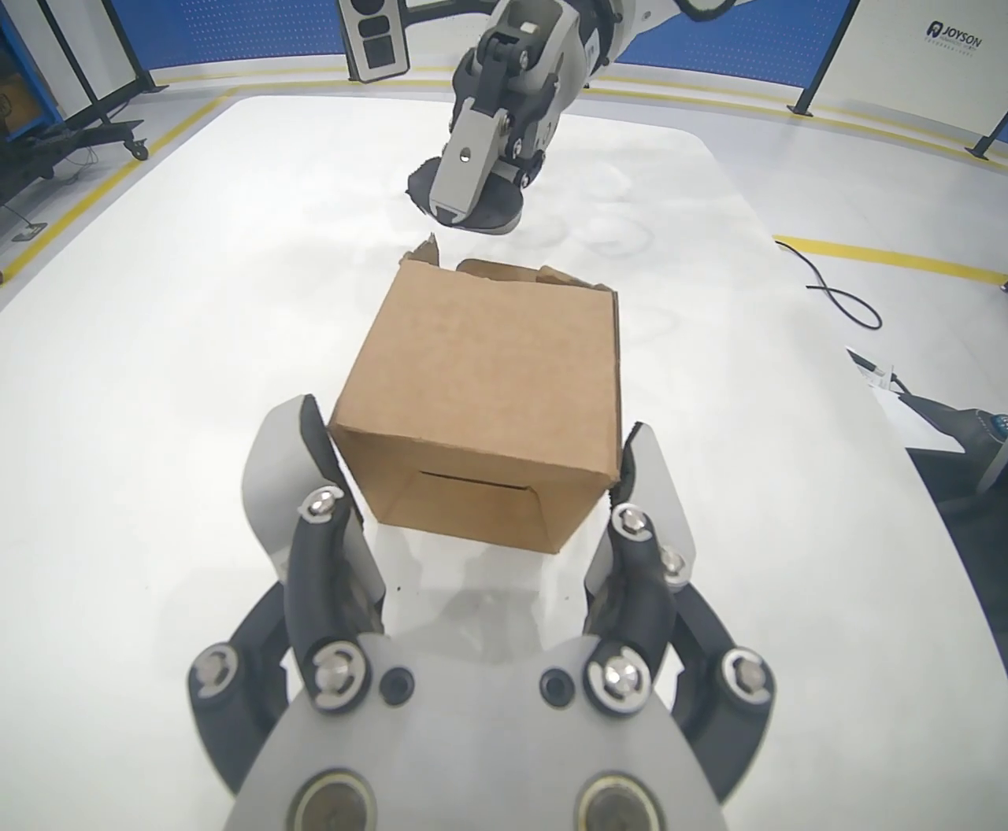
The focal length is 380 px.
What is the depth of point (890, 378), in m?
0.954
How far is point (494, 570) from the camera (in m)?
0.155
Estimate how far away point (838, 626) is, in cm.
14.7
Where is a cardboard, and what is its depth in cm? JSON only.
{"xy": [474, 419], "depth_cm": 9.9}
